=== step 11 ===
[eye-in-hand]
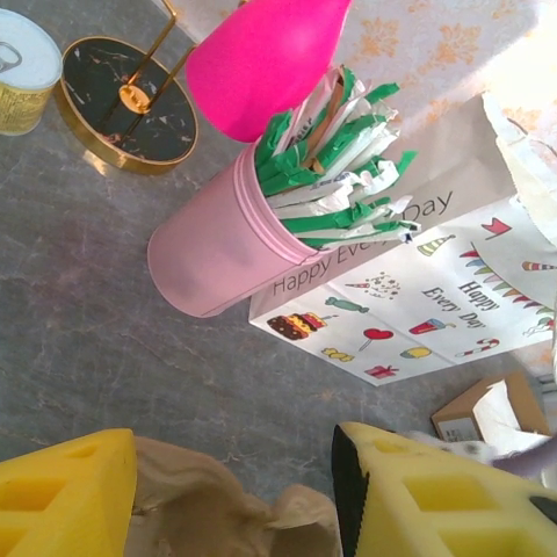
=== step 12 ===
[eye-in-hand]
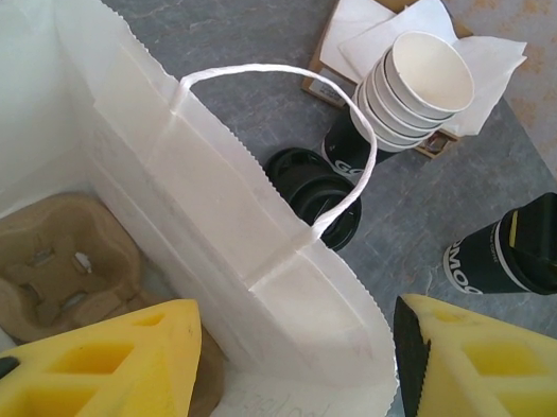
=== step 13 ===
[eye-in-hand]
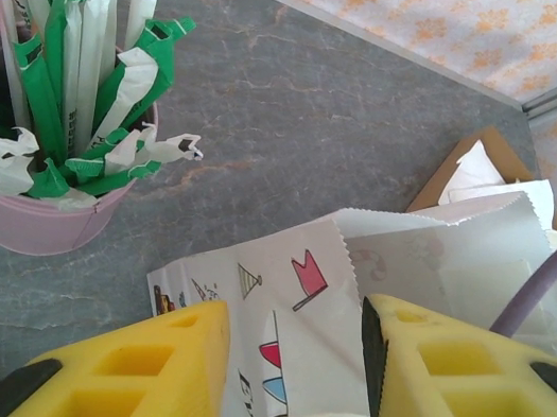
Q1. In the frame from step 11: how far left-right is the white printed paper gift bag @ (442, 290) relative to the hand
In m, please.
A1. Close to 0.18 meters right.

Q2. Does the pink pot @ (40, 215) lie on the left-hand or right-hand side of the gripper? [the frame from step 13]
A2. Left, judging by the image.

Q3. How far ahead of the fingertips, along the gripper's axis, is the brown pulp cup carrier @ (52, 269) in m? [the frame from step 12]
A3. It's 0.20 meters.

